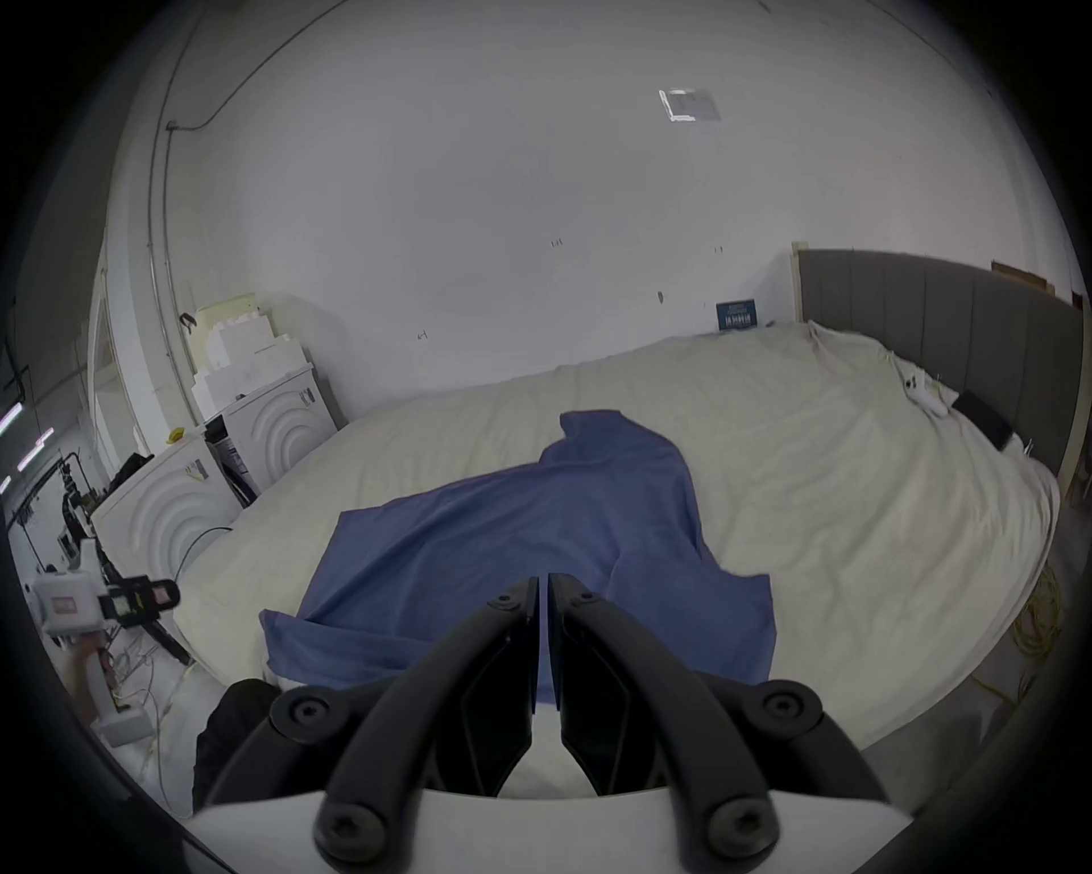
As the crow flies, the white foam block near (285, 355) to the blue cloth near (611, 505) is 158.8 cm.
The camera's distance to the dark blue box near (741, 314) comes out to 109.6 cm.
